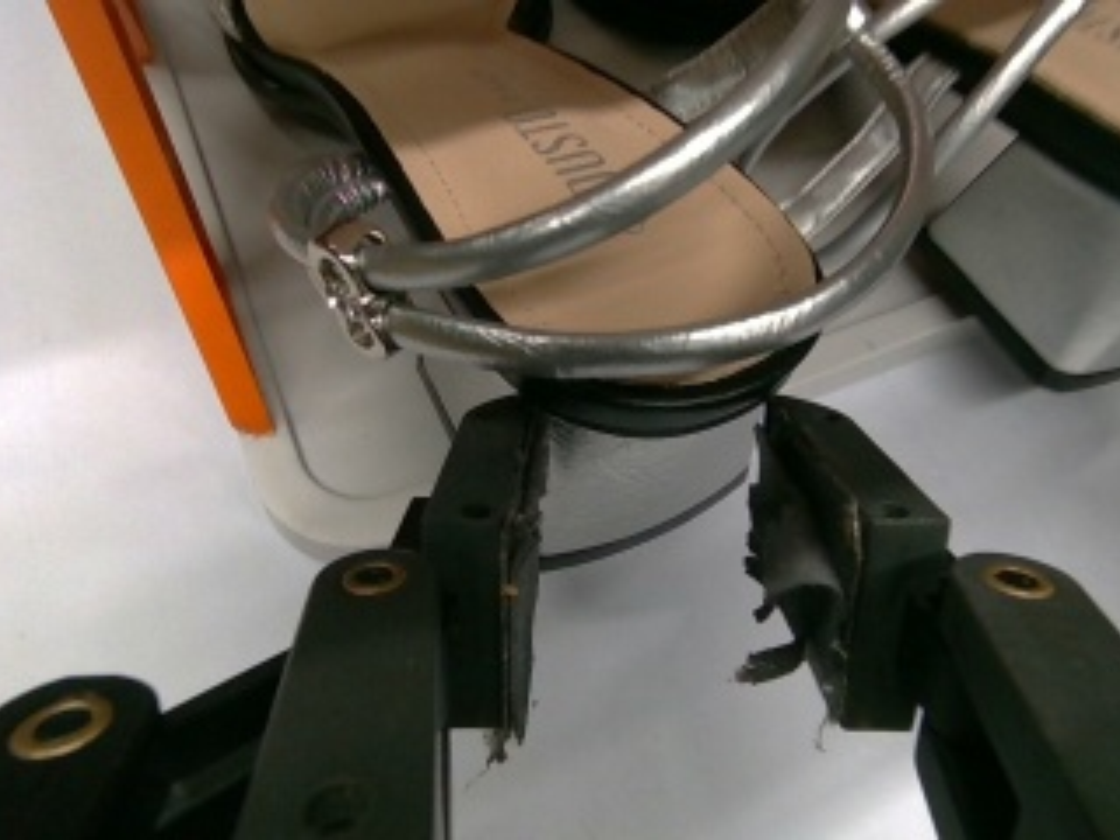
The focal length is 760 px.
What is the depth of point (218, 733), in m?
0.07
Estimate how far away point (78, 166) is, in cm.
18.2
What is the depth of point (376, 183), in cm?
10.1
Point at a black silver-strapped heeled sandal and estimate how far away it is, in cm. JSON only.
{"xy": [642, 302], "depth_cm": 8.8}
